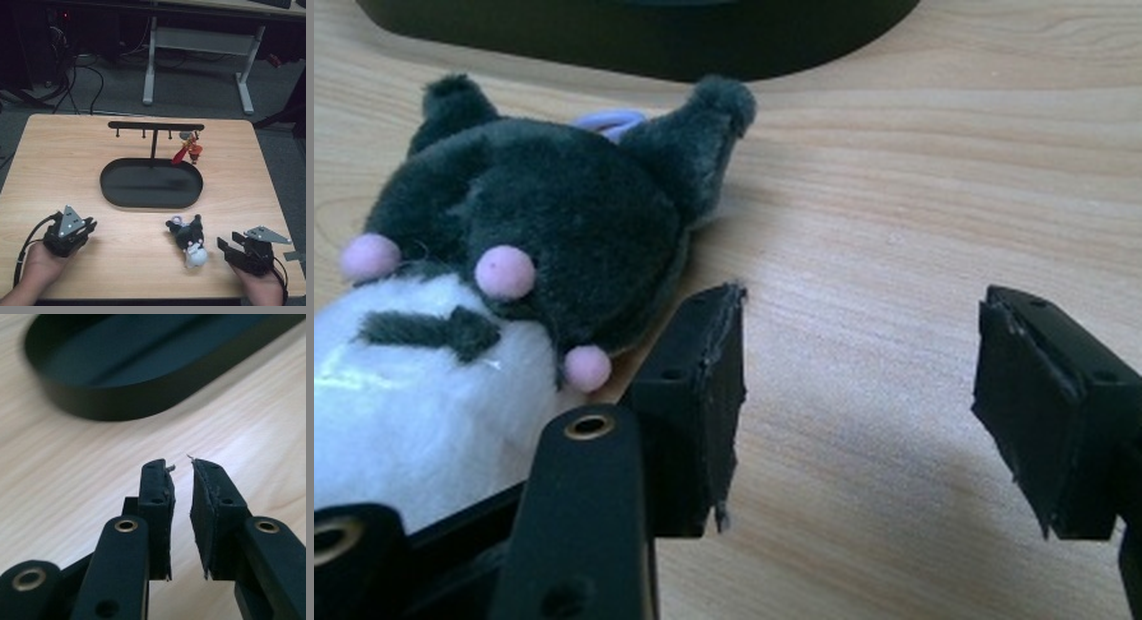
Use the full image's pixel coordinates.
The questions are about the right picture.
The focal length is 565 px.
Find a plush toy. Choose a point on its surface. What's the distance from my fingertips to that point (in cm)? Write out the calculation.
Where the fingertips would meet: at (859, 343), depth ≈ 11.2 cm
Plush toy: at (514, 259), depth ≈ 10.9 cm
Forward = object depth - fingertip depth = 10.9 - 11.2 = -0.3 cm
Right of the fingertips ≈ -6.7 cm
Down from the fingertips ≈ -1.6 cm
Total distance = √(forward² + right² + down²) = √((-0.3)² + (-6.7)² + (-1.6)²) = 6.9 cm
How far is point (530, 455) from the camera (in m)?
0.105
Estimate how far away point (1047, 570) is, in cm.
10.8
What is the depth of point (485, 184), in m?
0.118
